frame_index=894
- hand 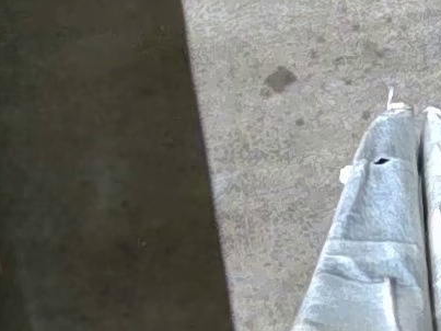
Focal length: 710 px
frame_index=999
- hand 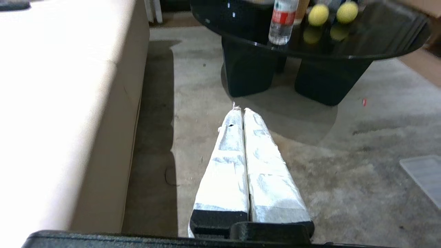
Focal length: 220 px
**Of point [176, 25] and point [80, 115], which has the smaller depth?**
Point [80, 115].

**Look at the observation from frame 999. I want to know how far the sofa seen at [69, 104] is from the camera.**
Roughly 46.9 centimeters.

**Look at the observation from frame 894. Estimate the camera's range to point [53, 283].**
Roughly 61.1 centimeters.

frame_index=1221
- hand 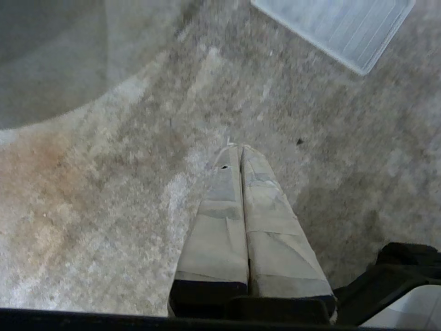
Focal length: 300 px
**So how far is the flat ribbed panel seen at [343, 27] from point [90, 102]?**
Roughly 51.2 centimeters.

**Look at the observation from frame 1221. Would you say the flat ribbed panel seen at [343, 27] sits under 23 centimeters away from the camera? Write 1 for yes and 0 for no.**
0

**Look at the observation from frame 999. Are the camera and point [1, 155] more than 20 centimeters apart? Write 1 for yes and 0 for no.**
1

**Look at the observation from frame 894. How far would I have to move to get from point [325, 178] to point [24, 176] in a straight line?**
Roughly 24.7 centimeters.

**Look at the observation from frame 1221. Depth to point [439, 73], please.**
Roughly 58.3 centimeters.

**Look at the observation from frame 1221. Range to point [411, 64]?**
Roughly 58.3 centimeters.

